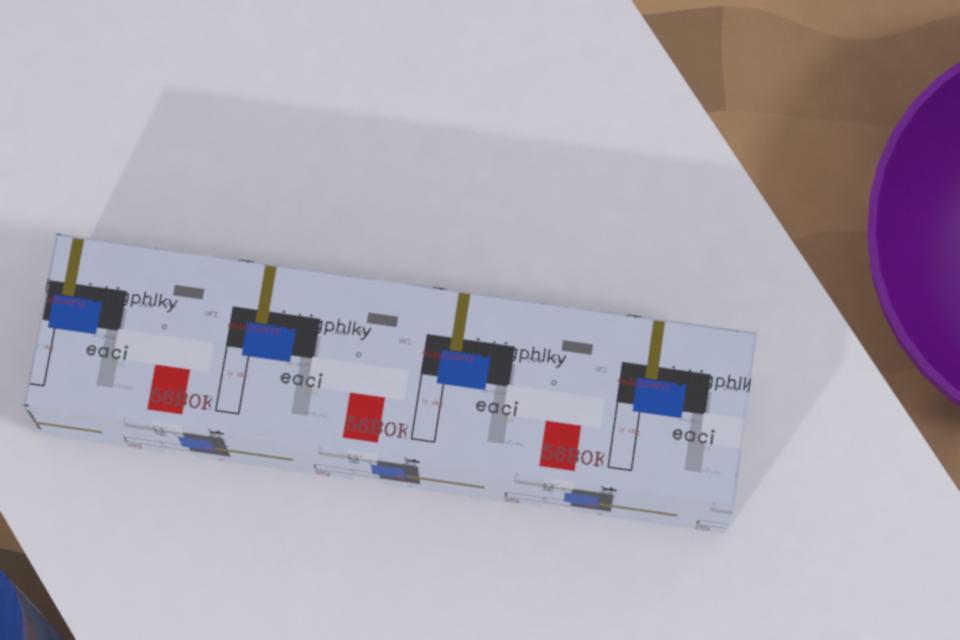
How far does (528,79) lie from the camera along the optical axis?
88.6cm

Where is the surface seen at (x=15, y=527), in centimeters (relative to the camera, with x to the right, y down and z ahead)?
(-12.6, 5.6, 85.6)

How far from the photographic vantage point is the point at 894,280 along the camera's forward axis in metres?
1.146

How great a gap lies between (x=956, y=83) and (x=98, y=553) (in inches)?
16.73

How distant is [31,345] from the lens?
86.9 centimetres

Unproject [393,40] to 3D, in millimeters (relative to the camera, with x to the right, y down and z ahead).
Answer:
(-24, -79, 890)

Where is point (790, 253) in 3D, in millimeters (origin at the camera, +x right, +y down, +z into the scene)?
(86, -18, 873)

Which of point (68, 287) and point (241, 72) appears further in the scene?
point (241, 72)

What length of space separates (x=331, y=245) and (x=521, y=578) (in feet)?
0.351

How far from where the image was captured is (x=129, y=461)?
2.822ft

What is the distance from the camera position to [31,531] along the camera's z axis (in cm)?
85.6

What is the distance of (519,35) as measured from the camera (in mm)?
890

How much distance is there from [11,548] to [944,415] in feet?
1.136

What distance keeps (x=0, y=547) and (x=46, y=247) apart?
0.995 feet

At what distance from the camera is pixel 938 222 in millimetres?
1171

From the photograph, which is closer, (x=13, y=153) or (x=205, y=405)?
(x=205, y=405)

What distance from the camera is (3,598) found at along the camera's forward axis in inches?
39.54

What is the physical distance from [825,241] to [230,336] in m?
0.403

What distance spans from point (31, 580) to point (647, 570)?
0.367m

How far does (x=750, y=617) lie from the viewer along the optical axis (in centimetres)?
84.8
